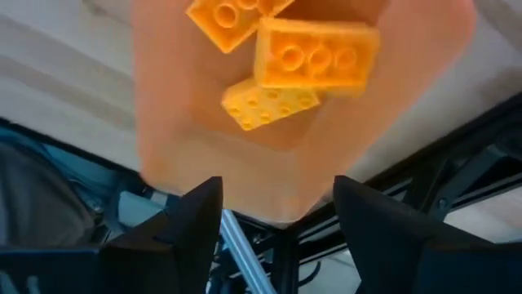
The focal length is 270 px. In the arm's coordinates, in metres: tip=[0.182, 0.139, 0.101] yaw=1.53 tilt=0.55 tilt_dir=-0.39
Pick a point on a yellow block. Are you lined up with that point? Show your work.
Yellow block: at (314, 54)
Spot straight below the gripper: (303, 80)
Offset right in the picture: about 0.004 m
Offset up in the picture: about 0.013 m
Picture right, in the arm's axes = (cos(yaw), sin(yaw)) = (cos(1.53), sin(1.53)) = (0.041, 0.999)
Picture up, in the arm's axes = (-sin(yaw), cos(yaw)) = (-0.999, 0.041)
Move = offset right * picture right + offset up * picture up = 0.004 * (0.041, 0.999) + 0.013 * (-0.999, 0.041) = (-0.013, 0.005) m
Goal = tip + move = (0.182, 0.139) + (-0.013, 0.005) = (0.169, 0.144) m
Distance to move = sqrt((-0.013)^2 + 0.005^2) = 0.014 m
Lined up (within 0.02 m)? 0.014 < 0.02, so yes
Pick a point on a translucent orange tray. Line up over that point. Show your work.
Translucent orange tray: at (278, 162)
Spot straight below the gripper: (303, 80)
Offset right in the picture: about -0.011 m
Offset up in the picture: about -0.095 m
Picture right, in the arm's axes = (cos(yaw), sin(yaw)) = (cos(1.53), sin(1.53)) = (0.041, 0.999)
Picture up, in the arm's axes = (-sin(yaw), cos(yaw)) = (-0.999, 0.041)
Move = offset right * picture right + offset up * picture up = -0.011 * (0.041, 0.999) + (-0.095) * (-0.999, 0.041) = (0.094, -0.015) m
Goal = tip + move = (0.182, 0.139) + (0.094, -0.015) = (0.276, 0.124) m
Distance to move = sqrt(0.094^2 + (-0.015)^2) = 0.095 m
Already lined up (within 0.02 m)? 0.095 >= 0.02, so no
